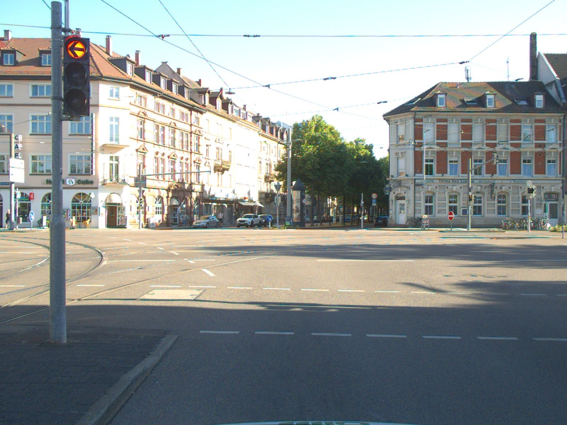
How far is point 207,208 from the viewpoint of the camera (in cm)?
7921

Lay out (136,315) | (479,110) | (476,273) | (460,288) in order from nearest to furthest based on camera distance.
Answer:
(136,315), (460,288), (476,273), (479,110)

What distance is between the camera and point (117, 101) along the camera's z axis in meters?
58.4

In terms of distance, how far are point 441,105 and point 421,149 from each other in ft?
27.3

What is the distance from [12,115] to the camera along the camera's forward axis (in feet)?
189

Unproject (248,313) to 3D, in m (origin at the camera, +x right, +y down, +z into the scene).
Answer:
(-0.51, 1.38, 8.22)

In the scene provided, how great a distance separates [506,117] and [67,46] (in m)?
57.8

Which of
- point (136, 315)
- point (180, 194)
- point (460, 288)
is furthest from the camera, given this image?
point (180, 194)

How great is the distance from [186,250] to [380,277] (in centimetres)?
910

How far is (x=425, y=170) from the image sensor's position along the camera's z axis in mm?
63654

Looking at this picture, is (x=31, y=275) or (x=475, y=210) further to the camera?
(x=475, y=210)

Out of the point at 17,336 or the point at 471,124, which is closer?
the point at 17,336

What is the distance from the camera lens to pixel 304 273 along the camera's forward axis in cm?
1316

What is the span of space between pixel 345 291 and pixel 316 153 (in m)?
58.2

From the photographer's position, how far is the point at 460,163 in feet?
189

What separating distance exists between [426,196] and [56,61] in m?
54.9

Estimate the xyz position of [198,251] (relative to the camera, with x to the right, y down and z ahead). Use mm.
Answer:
(-2888, 1264, 19435)

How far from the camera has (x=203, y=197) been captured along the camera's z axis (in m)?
76.7

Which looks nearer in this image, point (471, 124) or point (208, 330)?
point (208, 330)

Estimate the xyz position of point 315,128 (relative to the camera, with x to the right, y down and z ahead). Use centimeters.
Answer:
(392, -989, 7038)

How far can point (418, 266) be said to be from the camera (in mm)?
15076

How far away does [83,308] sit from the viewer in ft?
27.5

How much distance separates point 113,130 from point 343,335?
55137 mm
